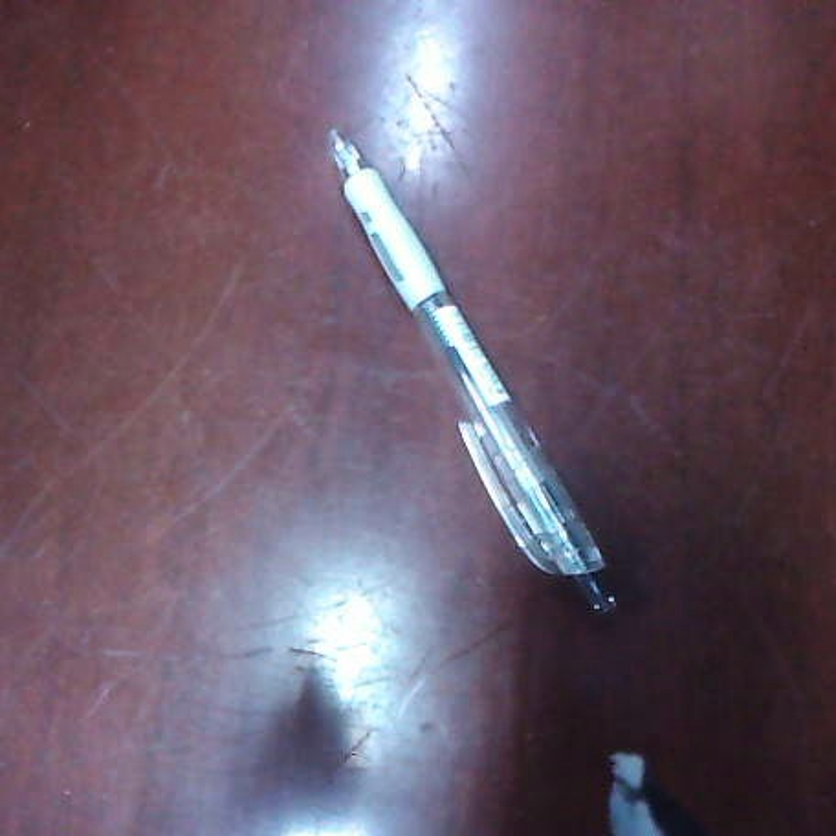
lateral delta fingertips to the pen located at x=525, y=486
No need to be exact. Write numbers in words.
Five centimetres right
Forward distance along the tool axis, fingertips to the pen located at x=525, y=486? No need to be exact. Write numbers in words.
Eleven centimetres
